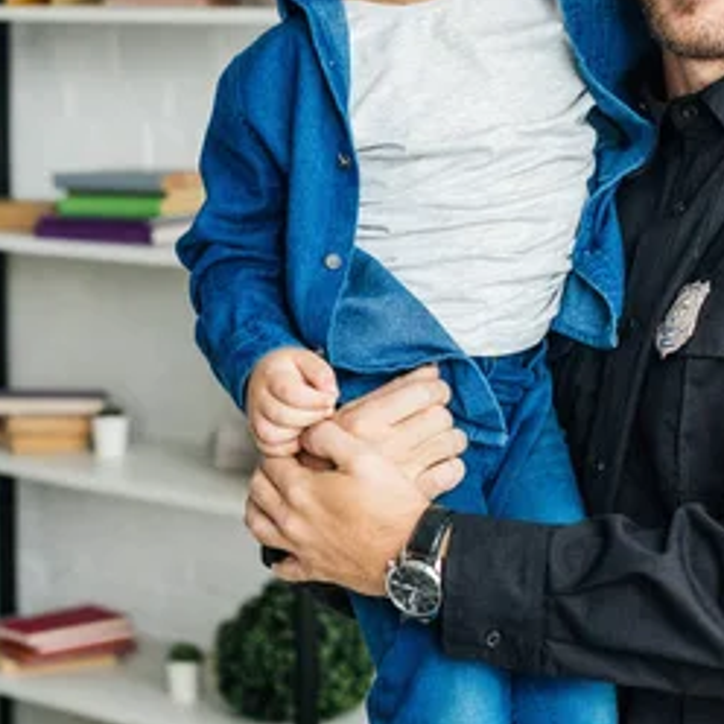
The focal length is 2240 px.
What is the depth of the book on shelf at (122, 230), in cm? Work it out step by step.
Endpoints: (34, 228), (183, 234)
Actual size ≈ 27.8 cm
Apparent size = √((183 − 34)² + (234 − 228)²) = 149 px
Depth = focal length × actual size ÷ apparent size = 2240 × 27.8 ÷ 149 = 417.9 cm
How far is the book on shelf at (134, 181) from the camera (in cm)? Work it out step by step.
Endpoints: (52, 182), (199, 182)
Actual size ≈ 27.5 cm
Apparent size = 199 − 52 = 147 px
Depth = focal length × actual size ÷ apparent size = 2240 × 27.5 ÷ 147 = 419.0 cm
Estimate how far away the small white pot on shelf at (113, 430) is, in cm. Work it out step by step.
Endpoints: (110, 406), (110, 461)
Actual size ≈ 10.9 cm
Apparent size = 461 − 406 = 55 px
Depth = focal length × actual size ÷ apparent size = 2240 × 10.9 ÷ 55 = 443.9 cm
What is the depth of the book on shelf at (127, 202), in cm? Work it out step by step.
Endpoints: (54, 207), (201, 203)
Actual size ≈ 27.3 cm
Apparent size = √((201 − 54)² + (207 − 203)²) = 147 px
Depth = focal length × actual size ÷ apparent size = 2240 × 27.3 ÷ 147 = 416.0 cm
